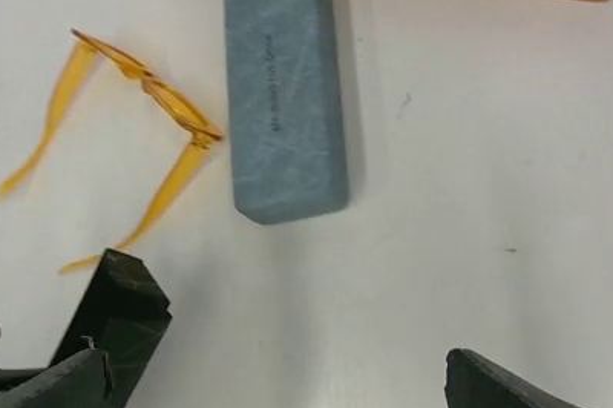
need to line the fingers up with the orange sunglasses at 150,85, which way, left or right?
left
Determine the axial distance between the fingertips and the orange sunglasses at 150,85. Use inches. No need to be exact. Leave out the unit.
11
